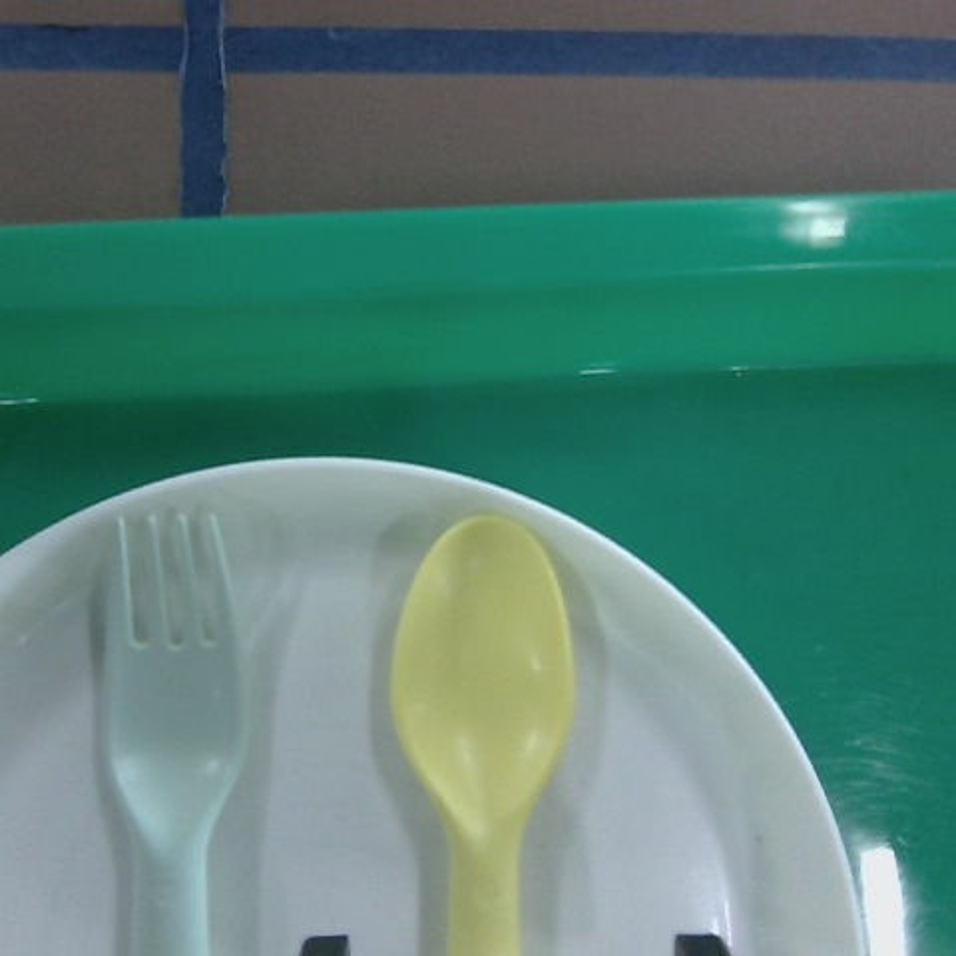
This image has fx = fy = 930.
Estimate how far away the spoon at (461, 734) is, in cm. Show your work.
Real size ~ 3.1 cm
Edge pixels: (397, 734), (570, 734)
Size in pixels = 570 - 397 = 173 px
Distance = focal length * real size / size in pixels = 930 * 3.1 / 173 = 16.7 cm
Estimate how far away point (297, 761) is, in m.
0.172
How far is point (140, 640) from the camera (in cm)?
16.6
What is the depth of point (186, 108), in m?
0.187
